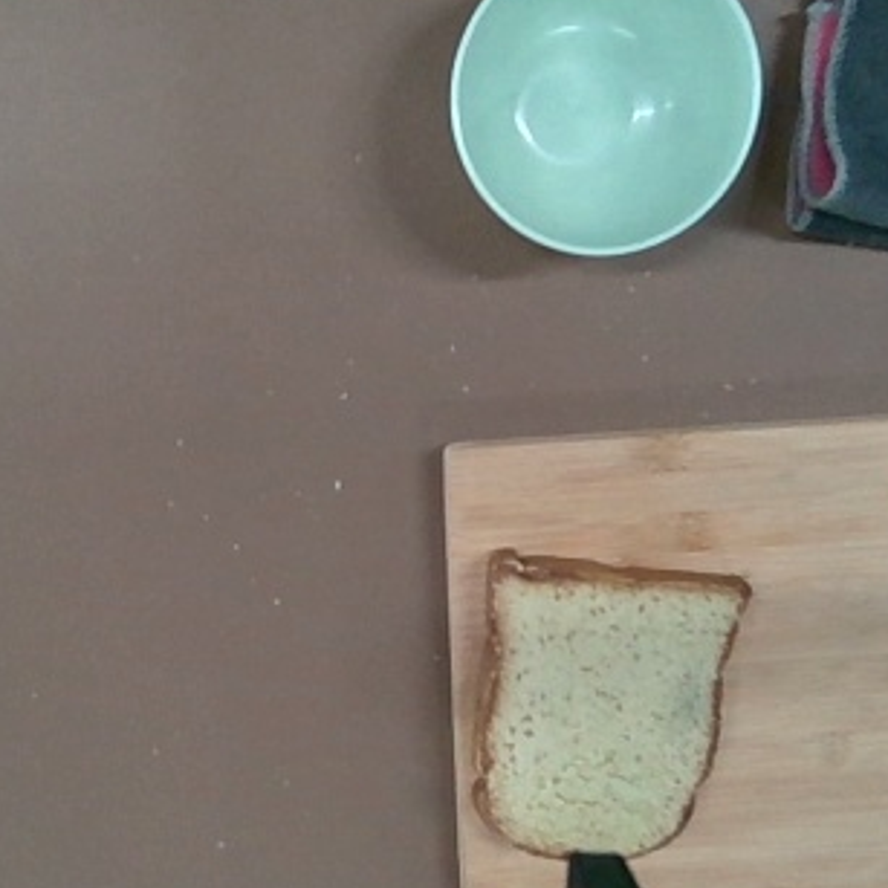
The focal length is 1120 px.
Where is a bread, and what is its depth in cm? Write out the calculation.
Pixel: (605, 655)
Opposite edges: (480, 697), (718, 724)
Span in pixels = sqrt((718 - 480)^2 + (724 - 697)^2) = 240 px
True span: about 10.9 cm
Depth = focal length * true span / span in pixels = 1120 * 10.9 / 240 = 50.9 cm
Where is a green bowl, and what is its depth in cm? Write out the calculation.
Pixel: (605, 62)
Opposite edges: (452, 94), (759, 94)
Span in pixels = 759 - 452 = 307 px
True span: about 11.7 cm
Depth = focal length * true span / span in pixels = 1120 * 11.7 / 307 = 42.7 cm
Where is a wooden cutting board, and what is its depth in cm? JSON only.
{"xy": [848, 675], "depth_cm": 52.1}
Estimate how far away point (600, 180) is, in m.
0.468
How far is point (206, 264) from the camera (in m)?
0.494
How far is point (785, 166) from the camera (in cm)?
48.6
